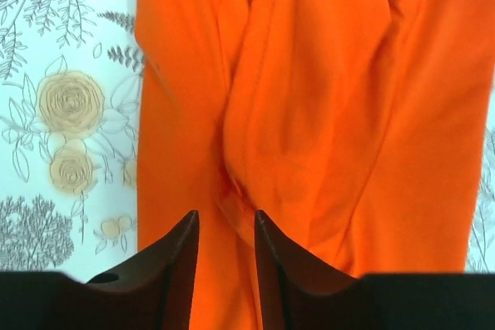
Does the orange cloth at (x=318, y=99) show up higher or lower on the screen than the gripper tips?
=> higher
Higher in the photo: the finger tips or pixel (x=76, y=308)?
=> the finger tips
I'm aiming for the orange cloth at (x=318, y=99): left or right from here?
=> right
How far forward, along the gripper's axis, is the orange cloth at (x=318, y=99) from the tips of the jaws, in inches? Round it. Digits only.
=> 3
